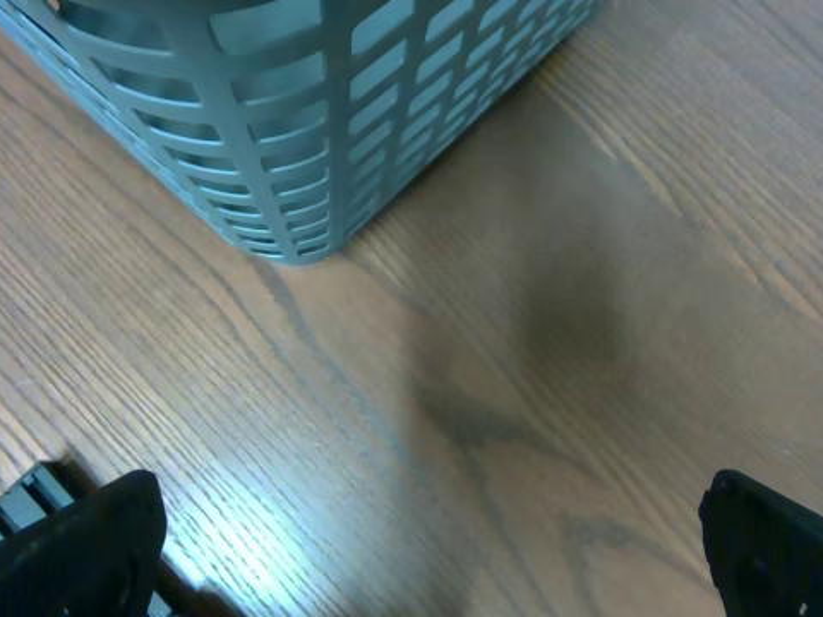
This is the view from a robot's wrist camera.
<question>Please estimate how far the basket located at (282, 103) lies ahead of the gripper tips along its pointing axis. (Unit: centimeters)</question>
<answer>9.6 cm</answer>
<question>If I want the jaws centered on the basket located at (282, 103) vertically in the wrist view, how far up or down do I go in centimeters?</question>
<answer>up 5.5 cm</answer>
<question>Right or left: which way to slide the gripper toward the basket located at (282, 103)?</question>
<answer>left</answer>
